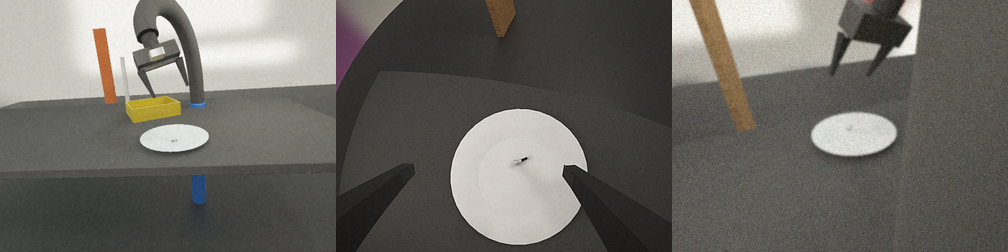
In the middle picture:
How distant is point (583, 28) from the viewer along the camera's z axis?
1144 millimetres

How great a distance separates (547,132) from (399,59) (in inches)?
83.94

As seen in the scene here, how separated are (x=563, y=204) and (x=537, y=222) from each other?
0.165 feet

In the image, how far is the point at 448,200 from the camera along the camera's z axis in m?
0.267

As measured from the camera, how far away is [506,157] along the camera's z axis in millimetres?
269

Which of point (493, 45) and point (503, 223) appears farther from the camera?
point (493, 45)

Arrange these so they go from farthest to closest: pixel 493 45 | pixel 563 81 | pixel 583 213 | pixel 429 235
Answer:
1. pixel 493 45
2. pixel 563 81
3. pixel 429 235
4. pixel 583 213

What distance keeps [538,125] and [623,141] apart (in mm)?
168

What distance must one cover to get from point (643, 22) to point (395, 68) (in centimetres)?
310.3

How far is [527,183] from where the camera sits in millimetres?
247

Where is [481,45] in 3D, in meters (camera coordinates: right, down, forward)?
(-0.202, -0.724, 1.289)

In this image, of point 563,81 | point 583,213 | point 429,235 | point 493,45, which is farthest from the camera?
point 493,45

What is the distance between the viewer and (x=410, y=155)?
0.316 m

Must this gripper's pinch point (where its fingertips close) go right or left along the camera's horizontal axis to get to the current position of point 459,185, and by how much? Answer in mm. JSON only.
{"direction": "left", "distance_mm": 67}

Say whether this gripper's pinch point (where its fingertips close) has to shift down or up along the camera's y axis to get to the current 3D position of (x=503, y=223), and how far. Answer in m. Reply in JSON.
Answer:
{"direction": "down", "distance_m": 0.131}

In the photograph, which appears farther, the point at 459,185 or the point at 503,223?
the point at 459,185

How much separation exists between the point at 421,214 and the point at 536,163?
26.3cm

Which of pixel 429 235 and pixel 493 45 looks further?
pixel 493 45

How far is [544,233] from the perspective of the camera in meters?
0.205

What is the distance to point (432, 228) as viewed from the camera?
0.828 feet

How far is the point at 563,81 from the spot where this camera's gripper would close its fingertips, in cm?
106.4

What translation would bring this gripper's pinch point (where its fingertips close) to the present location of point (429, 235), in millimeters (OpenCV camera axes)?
(-144, 198, 147)

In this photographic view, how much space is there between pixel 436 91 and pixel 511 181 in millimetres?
274

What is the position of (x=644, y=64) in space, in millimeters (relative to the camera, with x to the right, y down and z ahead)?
(1238, -542, 911)

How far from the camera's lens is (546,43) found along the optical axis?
115.4cm

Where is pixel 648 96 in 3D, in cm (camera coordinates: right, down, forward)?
(111.6, -22.4, 83.0)

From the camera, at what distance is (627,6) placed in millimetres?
1180
